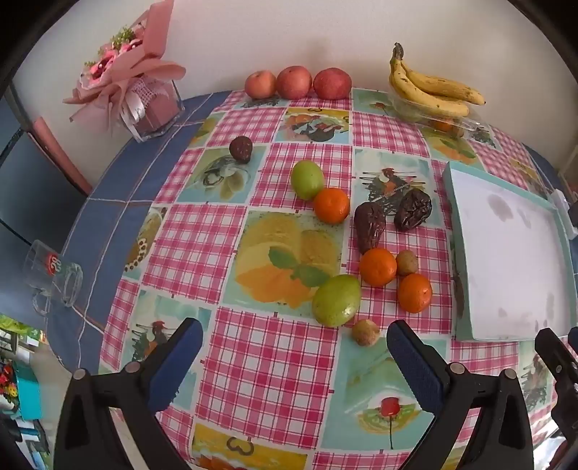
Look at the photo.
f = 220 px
<question>Suppose the robot is aiming for the small brown fruit at [364, 332] but is positioned above the dark round fruit at [241, 145] by mistake. To fix this, should it move left or right?</question>
<answer>right</answer>
<question>Lit by the same flash from equal distance, which of the large green fruit at [336, 300] or the small brown fruit at [364, 332] would block more of the light?</question>
<answer>the large green fruit</answer>
<question>In a photo editor, should I drag the dark round fruit at [241, 145] right or left to bring it horizontally closer to the large green fruit at [336, 300]?</question>
<answer>right</answer>
<question>If a robot cleared objects in order of distance from the camera, nearest first, would the dark round fruit at [241, 145] be cleared before the small brown fruit at [364, 332]?</question>
<answer>no</answer>
<question>If a photographer sorted just the dark round fruit at [241, 145] and the large green fruit at [336, 300] into near and far layers, would the dark round fruit at [241, 145] go in the background or the foreground?</question>
<answer>the background</answer>
